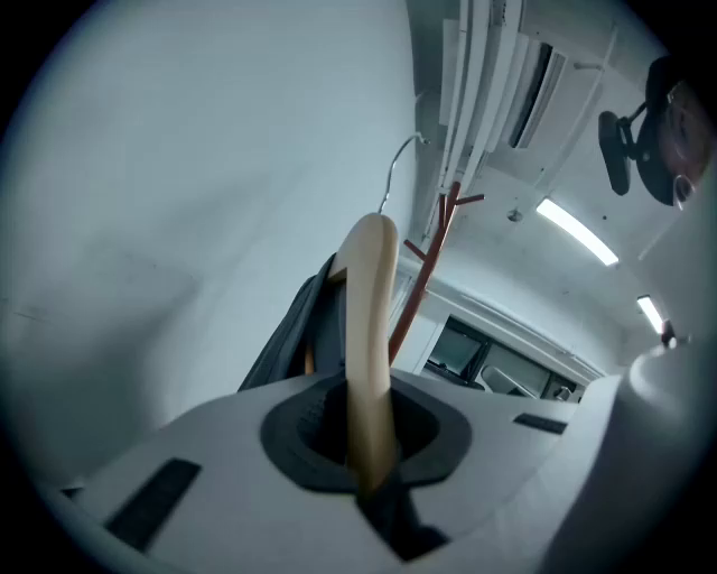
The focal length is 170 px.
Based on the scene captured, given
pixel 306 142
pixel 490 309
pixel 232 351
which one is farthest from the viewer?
pixel 490 309

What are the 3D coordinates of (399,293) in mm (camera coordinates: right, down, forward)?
(537, 96, 2168)

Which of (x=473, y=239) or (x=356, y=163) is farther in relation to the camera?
(x=473, y=239)

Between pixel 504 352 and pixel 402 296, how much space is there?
71.45 inches

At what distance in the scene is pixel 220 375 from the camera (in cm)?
54.5

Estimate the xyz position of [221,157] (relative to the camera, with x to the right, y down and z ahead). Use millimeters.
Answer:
(-313, -294, 265)

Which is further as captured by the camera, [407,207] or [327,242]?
[407,207]

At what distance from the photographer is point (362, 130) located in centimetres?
59.1

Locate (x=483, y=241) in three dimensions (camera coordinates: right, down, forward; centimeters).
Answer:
(177.5, -63.0, 204.1)

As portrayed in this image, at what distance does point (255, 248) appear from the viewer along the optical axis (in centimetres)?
48.6

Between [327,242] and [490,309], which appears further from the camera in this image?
[490,309]

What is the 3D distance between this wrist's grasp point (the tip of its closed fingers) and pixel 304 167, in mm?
611

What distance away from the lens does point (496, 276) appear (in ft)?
6.26

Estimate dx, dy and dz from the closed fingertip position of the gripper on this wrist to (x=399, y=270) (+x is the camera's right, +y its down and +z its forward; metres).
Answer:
(0.529, -0.251, 2.056)

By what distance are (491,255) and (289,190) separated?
2.56m

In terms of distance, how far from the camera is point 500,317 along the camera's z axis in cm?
168.7

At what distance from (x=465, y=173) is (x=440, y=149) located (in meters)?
0.53

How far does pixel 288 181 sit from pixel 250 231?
0.649ft

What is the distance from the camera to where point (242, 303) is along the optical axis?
21.08 inches

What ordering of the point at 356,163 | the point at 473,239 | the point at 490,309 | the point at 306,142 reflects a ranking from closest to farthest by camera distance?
the point at 306,142 → the point at 356,163 → the point at 490,309 → the point at 473,239

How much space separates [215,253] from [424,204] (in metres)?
2.40

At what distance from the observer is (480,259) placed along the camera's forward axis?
2013mm

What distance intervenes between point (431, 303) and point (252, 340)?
6.856 ft

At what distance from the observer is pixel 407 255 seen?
7.561ft

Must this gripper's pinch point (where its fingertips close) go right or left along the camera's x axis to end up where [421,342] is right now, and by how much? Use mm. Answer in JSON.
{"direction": "right", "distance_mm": 832}

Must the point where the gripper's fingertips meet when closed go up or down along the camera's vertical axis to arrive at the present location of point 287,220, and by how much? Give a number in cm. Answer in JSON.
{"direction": "up", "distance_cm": 28.1}

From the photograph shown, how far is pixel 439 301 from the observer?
83.98 inches
